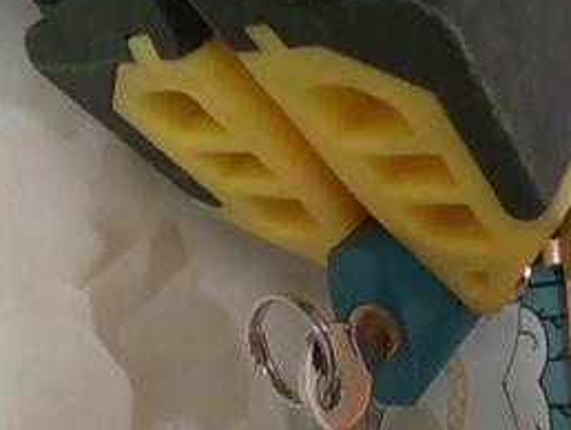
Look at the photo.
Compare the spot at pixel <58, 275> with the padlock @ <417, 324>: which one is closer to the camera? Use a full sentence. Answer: Of the padlock @ <417, 324> and the spot at pixel <58, 275>, the one nearer the lens is the padlock @ <417, 324>.
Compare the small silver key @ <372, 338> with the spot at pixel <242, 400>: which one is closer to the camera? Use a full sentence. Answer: Of the spot at pixel <242, 400> and the small silver key @ <372, 338>, the one nearer the lens is the small silver key @ <372, 338>.
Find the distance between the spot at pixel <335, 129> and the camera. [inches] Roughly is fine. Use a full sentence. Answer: Relative to the camera, the spot at pixel <335, 129> sits at a depth of 4 inches.
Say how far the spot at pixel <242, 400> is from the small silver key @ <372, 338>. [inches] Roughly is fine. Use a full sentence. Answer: A string stretched from the spot at pixel <242, 400> to the small silver key @ <372, 338> would measure 2 inches.
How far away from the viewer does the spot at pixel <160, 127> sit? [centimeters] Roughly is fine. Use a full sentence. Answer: Seen from the camera, the spot at pixel <160, 127> lies at a depth of 11 centimeters.
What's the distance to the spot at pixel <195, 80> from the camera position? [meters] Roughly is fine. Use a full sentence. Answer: The camera sees the spot at pixel <195, 80> at a depth of 0.10 meters.
